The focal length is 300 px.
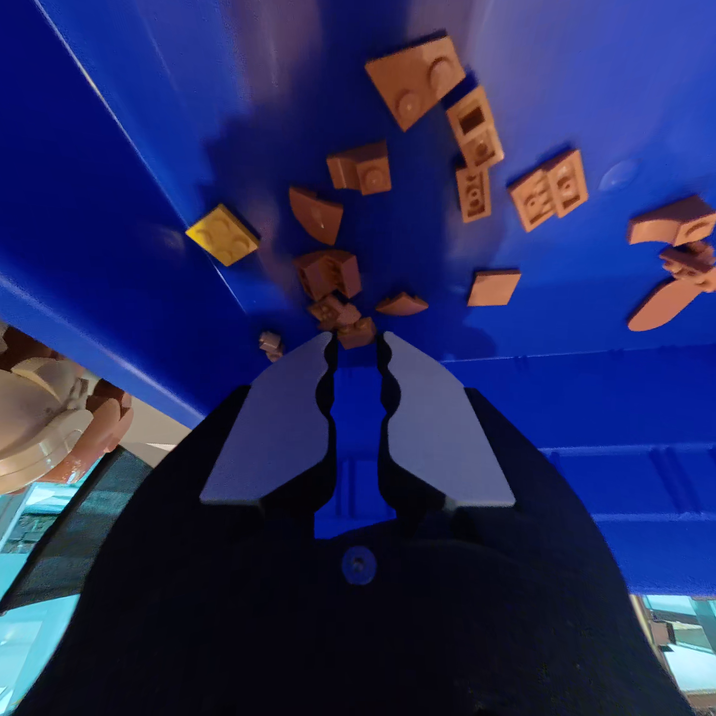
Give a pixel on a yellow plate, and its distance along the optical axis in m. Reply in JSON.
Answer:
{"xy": [222, 234], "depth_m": 0.096}

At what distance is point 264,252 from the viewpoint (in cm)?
10.6

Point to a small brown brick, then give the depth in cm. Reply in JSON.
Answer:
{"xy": [354, 333], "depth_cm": 12.8}

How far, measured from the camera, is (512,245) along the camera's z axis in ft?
0.340

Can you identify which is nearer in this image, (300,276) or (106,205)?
(106,205)

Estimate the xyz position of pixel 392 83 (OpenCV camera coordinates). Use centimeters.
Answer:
(0.8, -6.0, 6.5)

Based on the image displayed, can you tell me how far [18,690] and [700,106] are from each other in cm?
550.8

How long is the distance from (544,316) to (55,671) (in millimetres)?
166

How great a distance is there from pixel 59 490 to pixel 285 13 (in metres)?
4.452

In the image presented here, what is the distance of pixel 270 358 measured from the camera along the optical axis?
150 mm

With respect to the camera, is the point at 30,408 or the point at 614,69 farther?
the point at 30,408

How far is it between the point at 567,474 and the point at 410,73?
6.17 inches

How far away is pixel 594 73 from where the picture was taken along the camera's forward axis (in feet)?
0.219

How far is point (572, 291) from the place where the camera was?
0.395 feet

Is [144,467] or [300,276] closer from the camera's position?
[300,276]

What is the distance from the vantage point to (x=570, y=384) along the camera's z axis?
0.149m

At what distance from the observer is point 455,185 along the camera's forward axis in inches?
3.43

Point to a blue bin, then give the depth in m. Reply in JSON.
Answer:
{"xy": [581, 407], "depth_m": 0.144}

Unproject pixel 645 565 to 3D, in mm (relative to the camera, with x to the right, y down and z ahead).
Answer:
(112, 81, 117)

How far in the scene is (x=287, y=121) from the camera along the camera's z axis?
7.4 centimetres
